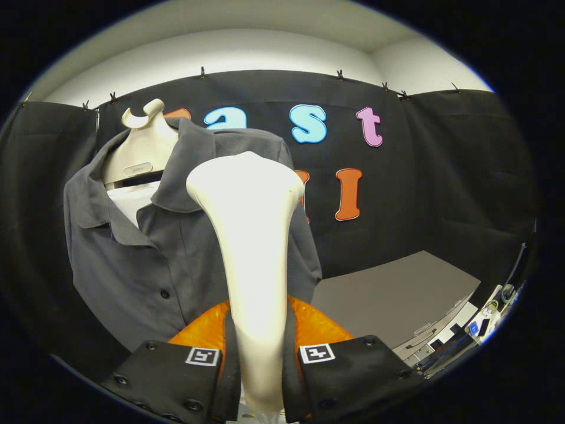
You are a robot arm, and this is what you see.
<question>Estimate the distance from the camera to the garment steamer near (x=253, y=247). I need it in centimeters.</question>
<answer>Its depth is about 11.2cm.</answer>
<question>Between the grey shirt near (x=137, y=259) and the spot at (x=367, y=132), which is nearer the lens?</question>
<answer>It looks like the grey shirt near (x=137, y=259) is nearer.</answer>
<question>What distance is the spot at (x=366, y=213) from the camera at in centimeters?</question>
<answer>I'd estimate 110.2cm.</answer>
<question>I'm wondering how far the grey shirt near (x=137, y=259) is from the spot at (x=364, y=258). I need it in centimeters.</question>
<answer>approx 126.1cm</answer>
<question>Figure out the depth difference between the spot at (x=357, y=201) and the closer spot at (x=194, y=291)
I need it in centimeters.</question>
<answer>I'd say 84.0cm.</answer>
